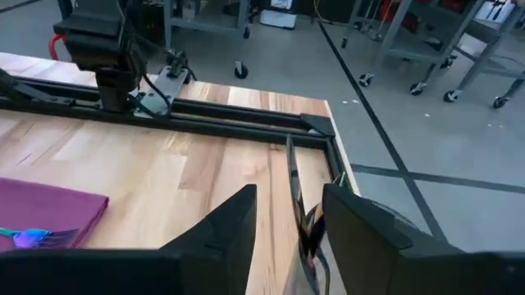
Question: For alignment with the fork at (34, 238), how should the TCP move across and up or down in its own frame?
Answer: Left: 24.3 cm, down: 12.2 cm.

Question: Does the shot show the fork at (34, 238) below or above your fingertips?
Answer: Below.

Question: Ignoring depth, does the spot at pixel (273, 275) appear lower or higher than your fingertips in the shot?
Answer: Lower.

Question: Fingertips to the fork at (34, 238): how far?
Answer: 29.7 cm.

